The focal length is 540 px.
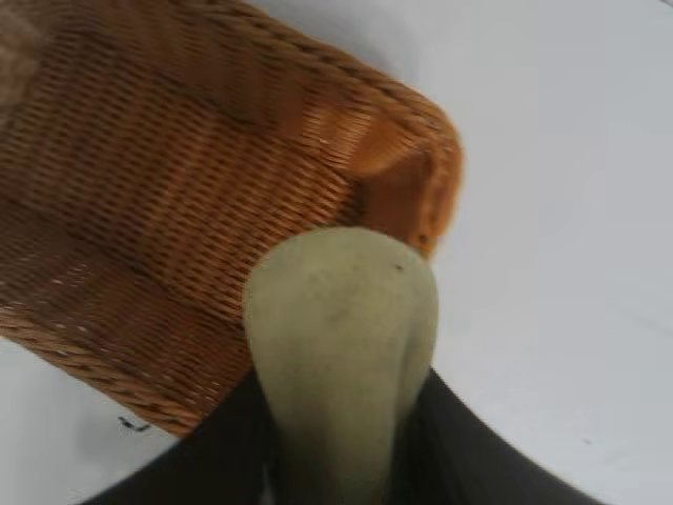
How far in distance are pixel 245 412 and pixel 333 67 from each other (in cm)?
19.2

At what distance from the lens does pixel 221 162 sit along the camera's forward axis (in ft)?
1.037

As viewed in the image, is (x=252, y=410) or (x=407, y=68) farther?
(x=407, y=68)

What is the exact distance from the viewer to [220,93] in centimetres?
30.3

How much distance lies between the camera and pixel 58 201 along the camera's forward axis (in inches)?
12.46

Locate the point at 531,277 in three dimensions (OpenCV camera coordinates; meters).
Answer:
(0.114, 0.022, 0.321)

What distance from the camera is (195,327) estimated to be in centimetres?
29.5

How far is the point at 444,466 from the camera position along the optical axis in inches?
2.89

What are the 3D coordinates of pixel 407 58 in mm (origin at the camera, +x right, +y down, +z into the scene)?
(40, -108, 320)

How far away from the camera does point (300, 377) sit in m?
0.078

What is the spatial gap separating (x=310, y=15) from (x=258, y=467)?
296 millimetres

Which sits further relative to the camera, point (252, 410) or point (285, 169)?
point (285, 169)

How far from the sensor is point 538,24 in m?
0.324

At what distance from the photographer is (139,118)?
316 millimetres

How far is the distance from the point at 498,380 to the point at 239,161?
200 millimetres

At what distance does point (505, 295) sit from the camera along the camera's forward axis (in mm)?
321

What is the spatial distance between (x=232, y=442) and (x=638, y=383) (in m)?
0.314

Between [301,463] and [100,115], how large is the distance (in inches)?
11.39

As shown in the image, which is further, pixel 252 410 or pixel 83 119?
pixel 83 119

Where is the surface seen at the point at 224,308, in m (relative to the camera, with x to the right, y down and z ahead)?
(-0.067, 0.040, 0.314)

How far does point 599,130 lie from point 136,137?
0.897ft
